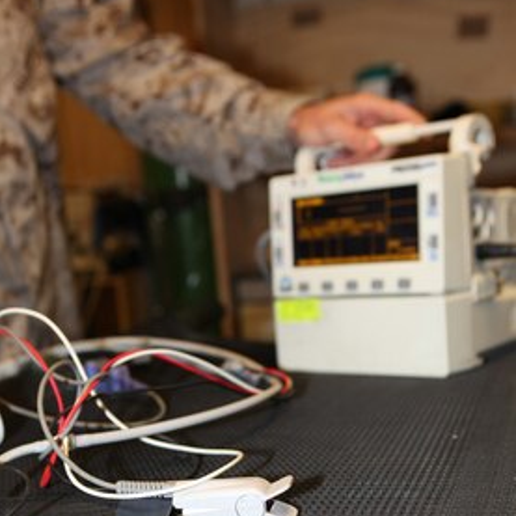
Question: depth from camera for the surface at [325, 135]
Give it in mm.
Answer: 1062

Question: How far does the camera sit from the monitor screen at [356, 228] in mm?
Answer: 946

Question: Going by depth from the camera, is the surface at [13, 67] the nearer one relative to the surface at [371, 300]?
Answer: No

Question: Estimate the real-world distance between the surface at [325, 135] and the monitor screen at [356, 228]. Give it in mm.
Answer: 166

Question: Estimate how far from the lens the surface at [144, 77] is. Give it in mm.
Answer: 1178

